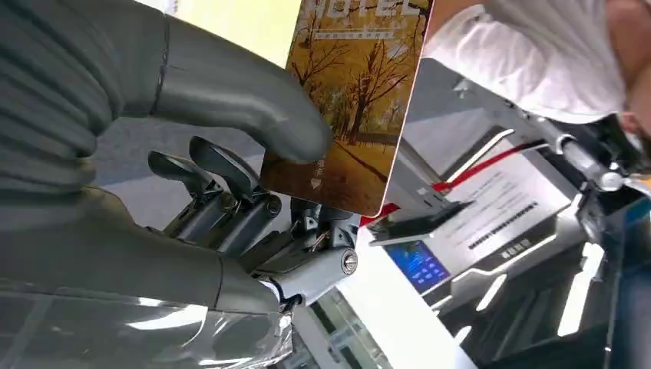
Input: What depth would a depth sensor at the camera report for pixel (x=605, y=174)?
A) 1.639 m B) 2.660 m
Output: A
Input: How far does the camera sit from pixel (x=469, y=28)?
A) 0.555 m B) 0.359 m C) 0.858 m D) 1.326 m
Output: A
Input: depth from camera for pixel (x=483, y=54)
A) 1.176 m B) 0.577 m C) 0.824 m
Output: B
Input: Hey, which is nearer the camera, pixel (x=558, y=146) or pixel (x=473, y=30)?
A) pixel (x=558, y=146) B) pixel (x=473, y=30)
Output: B
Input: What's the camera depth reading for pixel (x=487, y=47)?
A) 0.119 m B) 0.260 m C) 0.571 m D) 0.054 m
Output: C
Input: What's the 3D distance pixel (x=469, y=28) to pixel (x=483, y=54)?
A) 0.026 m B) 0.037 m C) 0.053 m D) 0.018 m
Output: C
